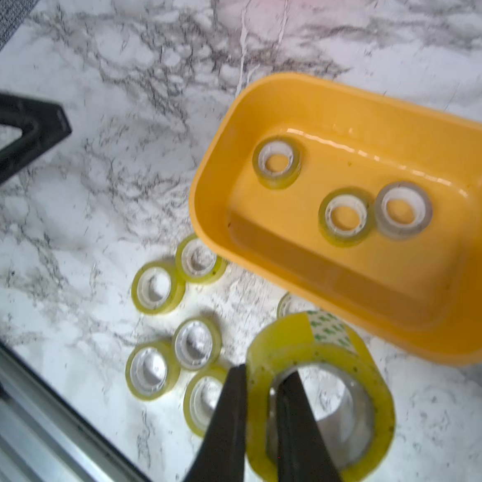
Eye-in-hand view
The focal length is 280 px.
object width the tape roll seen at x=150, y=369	0.047 metres
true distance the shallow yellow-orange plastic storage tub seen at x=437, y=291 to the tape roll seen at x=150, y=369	0.270 metres
